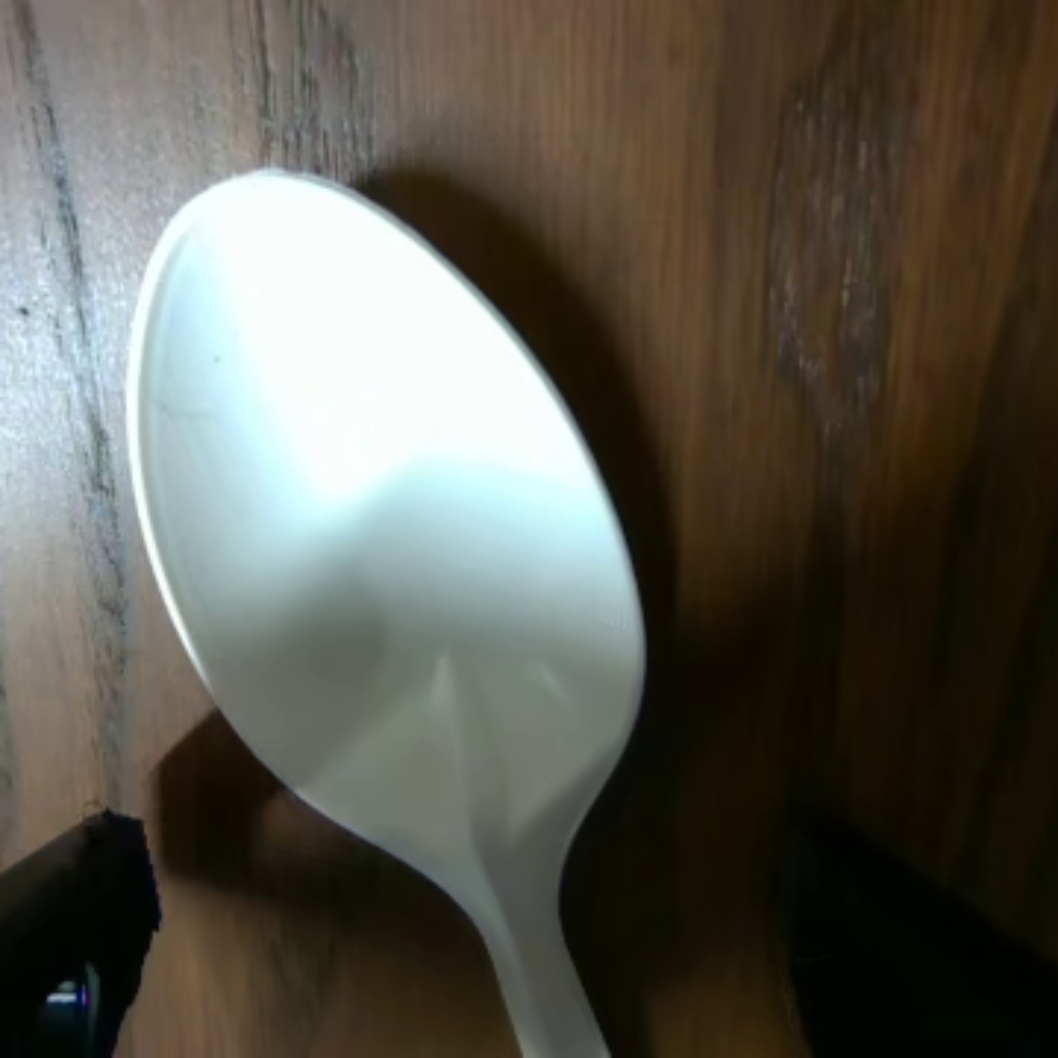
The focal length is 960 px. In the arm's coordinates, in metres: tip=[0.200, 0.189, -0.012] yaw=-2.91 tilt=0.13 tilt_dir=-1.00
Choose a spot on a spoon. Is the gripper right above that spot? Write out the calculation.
Spoon: pixel (386, 545)
Going straight down, the gripper lands at: (452, 869)
Gap right in the image ≈ -0.006 m
Gap up in the image ≈ 0.034 m
Image right, in the arm's axes = (cos(yaw), sin(yaw)) = (cos(-2.91), sin(-2.91)) = (-0.973, -0.230)
Image up, in the arm's axes = (-sin(yaw), cos(yaw)) = (0.230, -0.973)
Move = gap right × image right + gap up × image up = -0.006 × (-0.973, -0.230) + 0.034 × (0.230, -0.973) = (0.014, -0.032) m
New position = tip + move = (0.200, 0.189) + (0.014, -0.032) = (0.214, 0.157) m
Length of the move = √(0.014² + (-0.032)²) = 0.035 m
Lined up (within 0.02 m)? 0.035 ≥ 0.02, so no
